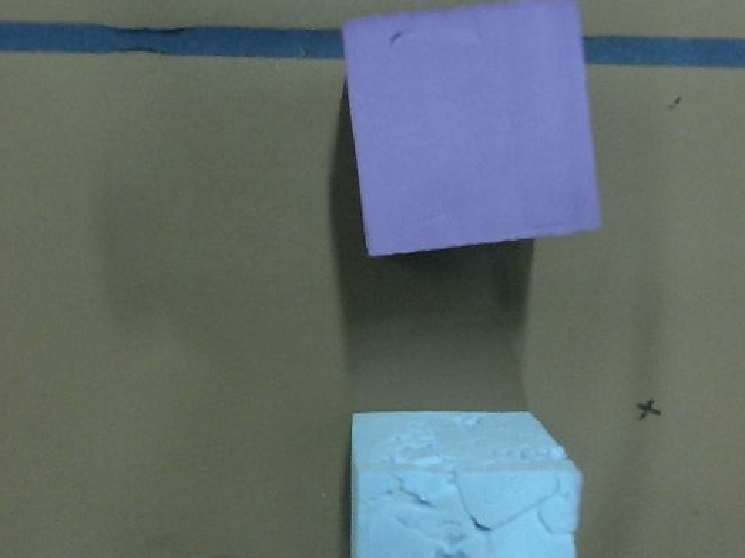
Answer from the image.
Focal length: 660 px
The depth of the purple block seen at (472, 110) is 0.19 m.
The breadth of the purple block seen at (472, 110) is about 0.07 m.
